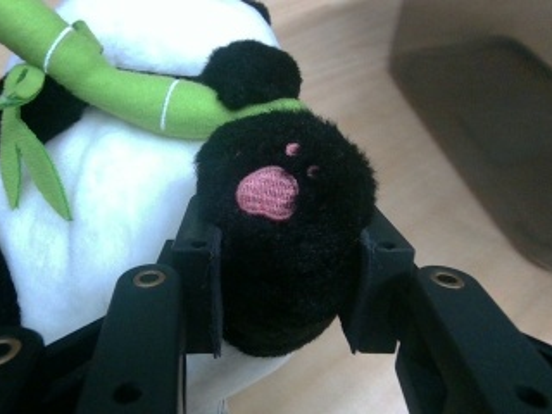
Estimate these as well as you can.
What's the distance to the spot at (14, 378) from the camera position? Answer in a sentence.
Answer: The estimated depth of the spot at (14, 378) from the camera is 4.6 cm.
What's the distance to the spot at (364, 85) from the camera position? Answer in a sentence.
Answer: The estimated depth of the spot at (364, 85) from the camera is 28.8 cm.
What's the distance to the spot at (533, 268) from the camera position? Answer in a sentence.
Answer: The estimated depth of the spot at (533, 268) from the camera is 21.8 cm.
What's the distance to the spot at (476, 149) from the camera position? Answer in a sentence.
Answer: The estimated depth of the spot at (476, 149) from the camera is 25.8 cm.
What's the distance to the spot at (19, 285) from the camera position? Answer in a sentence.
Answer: The estimated depth of the spot at (19, 285) from the camera is 9.4 cm.
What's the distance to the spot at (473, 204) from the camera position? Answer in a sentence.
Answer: The estimated depth of the spot at (473, 204) from the camera is 23.7 cm.
